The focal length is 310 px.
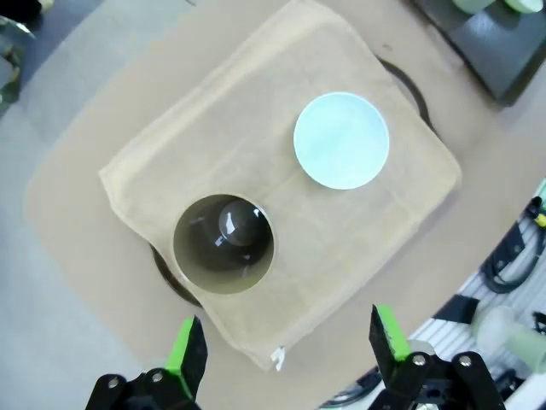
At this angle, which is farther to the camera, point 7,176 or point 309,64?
point 7,176

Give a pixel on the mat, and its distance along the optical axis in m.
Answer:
(257, 111), 0.391 m

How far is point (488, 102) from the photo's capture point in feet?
1.31

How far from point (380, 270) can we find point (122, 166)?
395 millimetres

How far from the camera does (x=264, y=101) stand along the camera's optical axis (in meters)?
0.39

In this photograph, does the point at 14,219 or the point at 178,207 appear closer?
the point at 178,207

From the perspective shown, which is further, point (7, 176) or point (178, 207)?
point (7, 176)

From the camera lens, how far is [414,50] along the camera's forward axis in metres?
0.40

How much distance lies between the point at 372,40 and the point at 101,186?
0.45 metres

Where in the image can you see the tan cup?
(223, 243)

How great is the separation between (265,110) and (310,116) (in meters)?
0.07

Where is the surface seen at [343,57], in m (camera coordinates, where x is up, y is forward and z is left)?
(0.207, 0.380, -0.097)

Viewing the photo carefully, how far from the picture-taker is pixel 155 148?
1.292 ft

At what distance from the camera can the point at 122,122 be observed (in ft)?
1.31

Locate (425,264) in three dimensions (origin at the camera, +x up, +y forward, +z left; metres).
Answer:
(-0.081, 0.416, -0.227)

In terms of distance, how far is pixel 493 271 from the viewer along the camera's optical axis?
1.809 ft

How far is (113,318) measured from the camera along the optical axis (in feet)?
1.36

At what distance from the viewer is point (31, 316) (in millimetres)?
849

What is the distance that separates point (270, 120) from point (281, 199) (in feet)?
0.34

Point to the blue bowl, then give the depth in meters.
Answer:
(342,139), 0.347 meters
